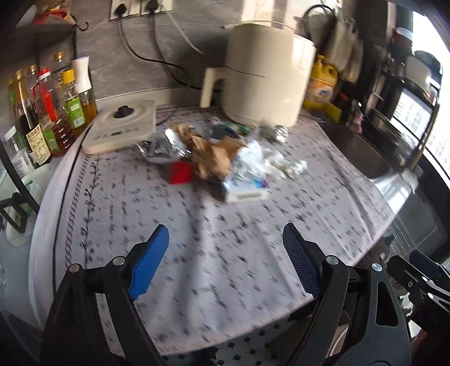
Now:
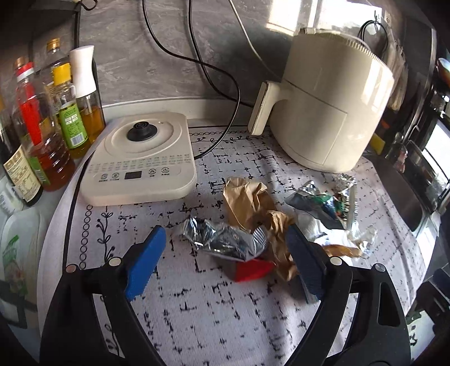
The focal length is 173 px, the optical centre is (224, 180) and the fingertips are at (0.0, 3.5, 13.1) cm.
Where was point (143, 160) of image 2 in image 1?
[123, 126]
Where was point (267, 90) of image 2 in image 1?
[206, 73]
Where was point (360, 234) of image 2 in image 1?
[284, 162]
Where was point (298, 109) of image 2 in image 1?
[232, 84]
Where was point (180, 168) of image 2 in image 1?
[145, 126]
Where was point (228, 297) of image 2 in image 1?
[165, 193]
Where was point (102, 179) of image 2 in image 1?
[96, 138]
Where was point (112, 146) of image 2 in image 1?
[103, 122]
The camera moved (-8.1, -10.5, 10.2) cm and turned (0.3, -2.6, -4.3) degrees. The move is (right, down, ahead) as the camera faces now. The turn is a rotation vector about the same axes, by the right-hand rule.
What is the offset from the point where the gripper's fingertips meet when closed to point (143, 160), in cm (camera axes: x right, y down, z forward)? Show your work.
Same point in image 1: (123, 126)
Lens distortion: too large to triangulate
Depth by eye ~ 23.0 cm
Right of the camera ~ -11.8 cm
Down from the camera ~ -2.9 cm
Offset = (right, down, depth) - fingertips = (-11.8, -2.9, 23.0) - (0.0, 3.5, 13.1) = (-11.8, -6.4, 9.9) cm
Between the fingers? no
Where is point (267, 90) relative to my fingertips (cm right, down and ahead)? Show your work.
Same point in image 1: (206, 73)
Lens distortion: too large to triangulate
Depth by eye ~ 26.4 cm
Right of the camera ~ 7.4 cm
Down from the camera ~ -15.4 cm
Offset = (right, down, depth) - fingertips = (7.4, -15.4, 26.4) - (0.0, 3.5, 13.1) = (7.4, -18.9, 13.3) cm
Between the fingers? no
